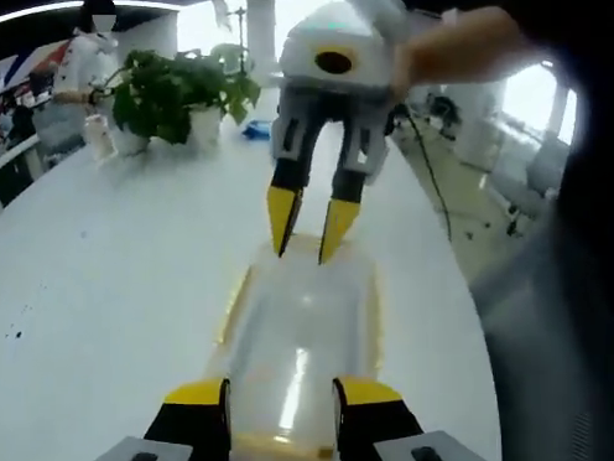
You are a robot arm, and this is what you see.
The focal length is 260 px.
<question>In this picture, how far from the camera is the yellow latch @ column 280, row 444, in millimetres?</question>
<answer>156mm</answer>
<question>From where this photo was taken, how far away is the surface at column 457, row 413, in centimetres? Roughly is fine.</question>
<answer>18cm</answer>
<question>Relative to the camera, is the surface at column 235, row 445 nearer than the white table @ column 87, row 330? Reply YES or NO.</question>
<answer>YES</answer>
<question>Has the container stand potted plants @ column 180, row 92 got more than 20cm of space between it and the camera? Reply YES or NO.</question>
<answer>YES</answer>
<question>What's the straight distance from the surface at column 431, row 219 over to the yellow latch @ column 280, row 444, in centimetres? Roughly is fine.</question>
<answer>41cm</answer>
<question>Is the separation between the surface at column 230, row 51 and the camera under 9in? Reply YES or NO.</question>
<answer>NO</answer>
